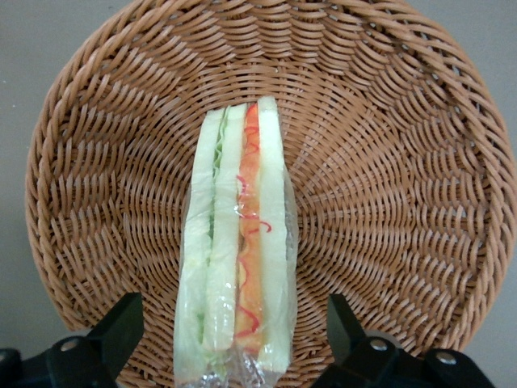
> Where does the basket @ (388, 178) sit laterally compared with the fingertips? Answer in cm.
Roughly 10.0 centimetres to the right for the basket @ (388, 178).
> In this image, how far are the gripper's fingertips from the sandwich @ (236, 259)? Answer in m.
Around 0.036 metres to the sandwich @ (236, 259).
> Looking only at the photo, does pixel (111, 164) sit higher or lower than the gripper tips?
In the photo, pixel (111, 164) appears higher than the gripper tips.
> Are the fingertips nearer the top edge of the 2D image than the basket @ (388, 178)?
No.
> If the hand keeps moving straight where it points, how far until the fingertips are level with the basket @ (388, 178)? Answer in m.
Approx. 0.062 metres.
